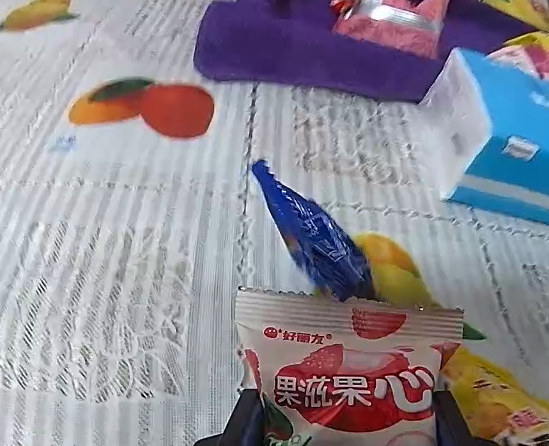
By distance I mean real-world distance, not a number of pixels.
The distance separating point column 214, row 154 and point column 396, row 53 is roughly 13.0 cm.
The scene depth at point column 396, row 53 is 25.0 cm.
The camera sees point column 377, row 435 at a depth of 9.2 cm.
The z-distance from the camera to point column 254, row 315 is 11.9 cm.
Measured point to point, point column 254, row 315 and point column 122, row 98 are 17.3 cm apart.
